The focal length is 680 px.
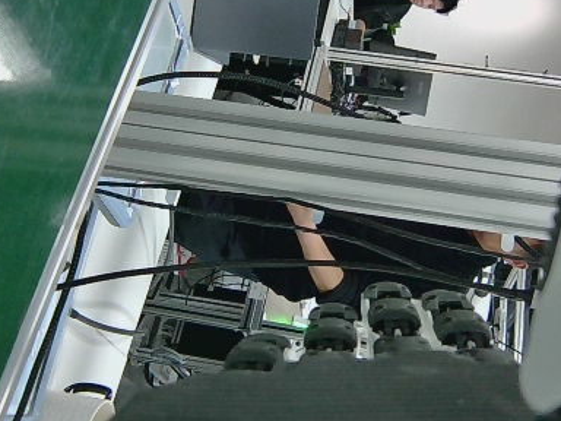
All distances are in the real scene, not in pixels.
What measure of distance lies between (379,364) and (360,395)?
0.01 m

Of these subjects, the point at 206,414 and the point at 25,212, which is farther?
the point at 25,212

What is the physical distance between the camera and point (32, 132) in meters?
0.26

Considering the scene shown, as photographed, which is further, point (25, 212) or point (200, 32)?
point (200, 32)

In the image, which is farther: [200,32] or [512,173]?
[200,32]

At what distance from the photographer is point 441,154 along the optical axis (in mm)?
446

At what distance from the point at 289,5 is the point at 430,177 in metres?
0.79

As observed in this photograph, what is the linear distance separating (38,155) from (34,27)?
4.9 cm

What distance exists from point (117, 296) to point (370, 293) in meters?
0.93

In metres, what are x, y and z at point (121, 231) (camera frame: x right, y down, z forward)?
(-0.242, 0.032, 1.064)

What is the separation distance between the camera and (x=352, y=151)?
0.46m

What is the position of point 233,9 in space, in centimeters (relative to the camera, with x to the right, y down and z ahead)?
(-8.4, -35.4, 118.5)

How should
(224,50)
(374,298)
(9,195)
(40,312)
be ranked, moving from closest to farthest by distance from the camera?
(374,298) < (9,195) < (40,312) < (224,50)

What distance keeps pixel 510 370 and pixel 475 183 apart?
350mm

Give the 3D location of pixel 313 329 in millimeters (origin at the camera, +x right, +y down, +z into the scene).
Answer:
(9, 31, 177)

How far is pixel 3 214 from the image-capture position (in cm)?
25.0

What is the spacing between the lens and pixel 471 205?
1.436 feet

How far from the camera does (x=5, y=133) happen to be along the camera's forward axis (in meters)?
0.24

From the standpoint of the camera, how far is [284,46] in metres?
1.16

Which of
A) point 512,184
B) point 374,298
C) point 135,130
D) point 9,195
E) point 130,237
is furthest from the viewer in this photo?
point 130,237

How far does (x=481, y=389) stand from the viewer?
0.10 metres

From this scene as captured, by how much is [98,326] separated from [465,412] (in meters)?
0.97

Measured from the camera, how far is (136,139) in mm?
484
